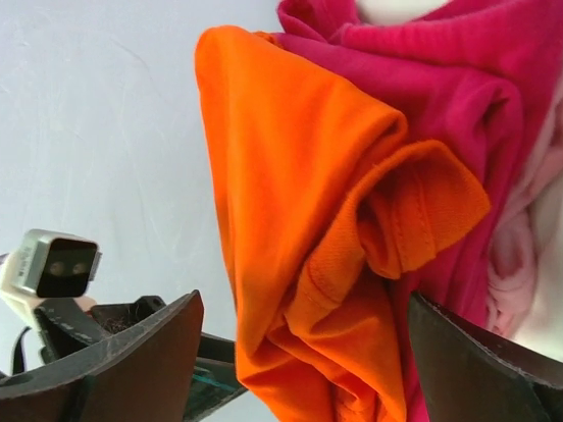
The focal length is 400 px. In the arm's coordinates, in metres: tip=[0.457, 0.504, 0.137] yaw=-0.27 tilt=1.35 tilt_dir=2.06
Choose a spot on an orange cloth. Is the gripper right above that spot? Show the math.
Orange cloth: pixel (333, 206)
Spot straight below the gripper: (304, 301)
Error right in the image ≈ 0.025 m
Error up in the image ≈ 0.035 m
Image right, in the arm's axes = (cos(yaw), sin(yaw)) = (cos(-0.27), sin(-0.27)) = (0.964, -0.267)
Image up, in the arm's axes = (-sin(yaw), cos(yaw)) = (0.267, 0.964)
Move = error right × image right + error up × image up = 0.025 × (0.964, -0.267) + 0.035 × (0.267, 0.964) = (0.033, 0.027) m
Goal = tip + move = (0.457, 0.504) + (0.033, 0.027) = (0.490, 0.531) m
Distance to move = √(0.033² + 0.027²) = 0.043 m
Lined up (within 0.02 m)? 0.043 ≥ 0.02, so no
